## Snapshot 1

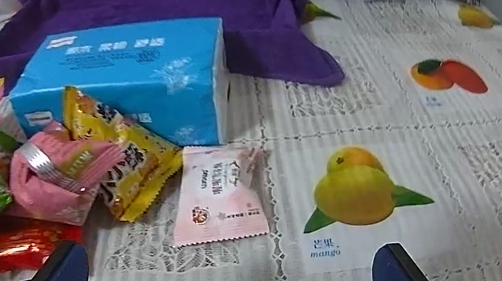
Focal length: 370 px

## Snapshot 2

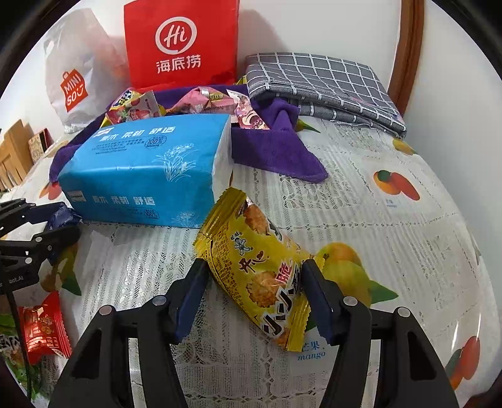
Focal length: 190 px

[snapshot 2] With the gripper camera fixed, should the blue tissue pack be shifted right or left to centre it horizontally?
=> Right.
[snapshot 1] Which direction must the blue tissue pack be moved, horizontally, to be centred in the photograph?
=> Right.
